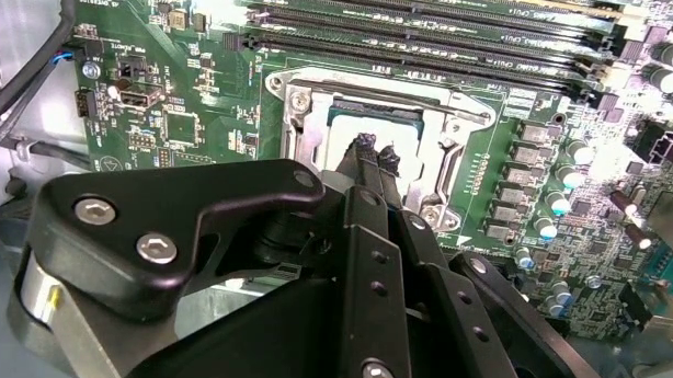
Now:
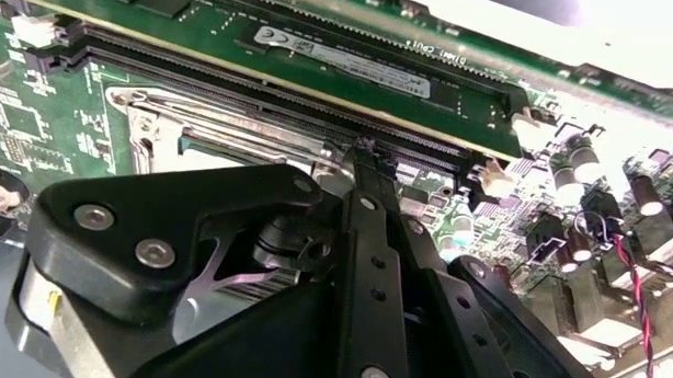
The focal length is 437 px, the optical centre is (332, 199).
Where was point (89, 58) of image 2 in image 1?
[263, 44]
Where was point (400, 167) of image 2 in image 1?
[517, 98]
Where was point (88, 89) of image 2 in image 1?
[249, 81]
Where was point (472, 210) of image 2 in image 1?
[596, 106]
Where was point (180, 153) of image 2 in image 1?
[328, 124]
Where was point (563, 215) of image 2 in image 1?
[665, 120]
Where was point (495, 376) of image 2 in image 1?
on the gripper
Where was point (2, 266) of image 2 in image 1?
hidden
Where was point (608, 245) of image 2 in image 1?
out of view
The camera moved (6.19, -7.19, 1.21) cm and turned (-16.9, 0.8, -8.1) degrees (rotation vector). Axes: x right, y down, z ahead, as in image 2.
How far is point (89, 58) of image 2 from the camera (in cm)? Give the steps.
Same point in image 1: (263, 44)
Lens distortion: small
With the camera's turn undone = (263, 44) rotated by (16.9, -0.8, 8.1) degrees = (281, -135)
Shift in y = -135 − 58 = -193 px
Pixels from centre = -135 − 199 = -334 px
Depth = (focal length × move down − pixels from centre × move ahead) ÷ shift = (437 × (-7.19) − (-334) × 1.21) ÷ (-193) = (-3142.03 − (-404.14)) ÷ (-193) = -2737.89 ÷ (-193) = 14.2 cm
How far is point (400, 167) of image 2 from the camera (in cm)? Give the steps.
Same point in image 1: (517, 98)
Lens distortion: small
With the camera's turn undone = (517, 98) rotated by (16.9, -0.8, 8.1) degrees = (554, -19)
Shift in y = -19 − 167 = -186 px
Pixels from centre = -19 − 199 = -218 px
Depth = (focal length × move down − pixels from centre × move ahead) ÷ shift = (437 × (-7.19) − (-218) × 1.21) ÷ (-186) = (-3142.03 − (-263.78)) ÷ (-186) = -2878.25 ÷ (-186) = 15.5 cm
